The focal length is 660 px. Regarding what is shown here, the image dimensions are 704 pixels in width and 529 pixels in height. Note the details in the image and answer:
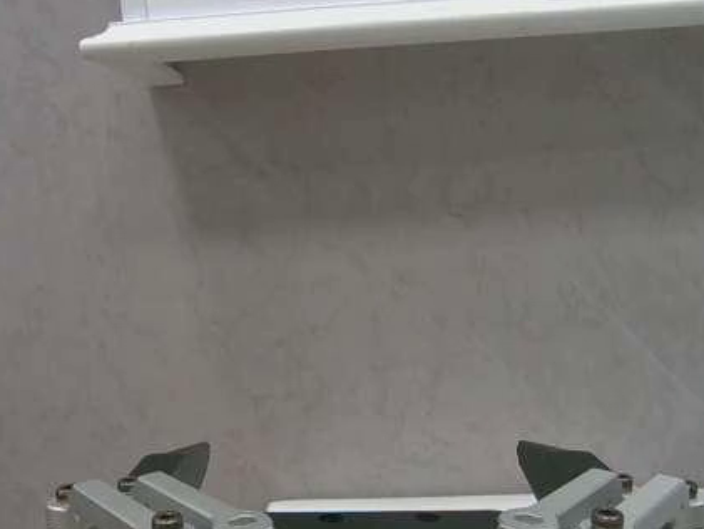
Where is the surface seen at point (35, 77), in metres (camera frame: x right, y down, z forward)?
(-0.183, -0.108, 0.380)

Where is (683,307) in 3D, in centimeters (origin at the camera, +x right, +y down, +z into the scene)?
(19.1, 2.5, 38.4)

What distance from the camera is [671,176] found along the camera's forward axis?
14.79 inches

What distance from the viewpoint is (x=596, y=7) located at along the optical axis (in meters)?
0.286

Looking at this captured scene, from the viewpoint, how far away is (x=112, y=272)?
0.391 metres

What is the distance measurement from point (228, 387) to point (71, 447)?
11.1cm

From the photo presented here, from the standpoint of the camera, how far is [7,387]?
0.402m

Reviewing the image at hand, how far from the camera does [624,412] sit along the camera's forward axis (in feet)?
1.289

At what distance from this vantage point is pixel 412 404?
39.5 cm

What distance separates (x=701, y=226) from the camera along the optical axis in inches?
14.91

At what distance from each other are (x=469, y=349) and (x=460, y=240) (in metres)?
0.065

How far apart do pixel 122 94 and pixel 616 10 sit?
10.24 inches

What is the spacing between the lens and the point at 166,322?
393 millimetres

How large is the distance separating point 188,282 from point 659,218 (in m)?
0.275

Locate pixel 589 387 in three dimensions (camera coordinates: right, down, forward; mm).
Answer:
(141, 73, 391)

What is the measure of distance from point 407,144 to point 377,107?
2.7 cm

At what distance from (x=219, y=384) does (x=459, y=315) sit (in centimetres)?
15.0

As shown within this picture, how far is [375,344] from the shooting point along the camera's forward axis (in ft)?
1.283
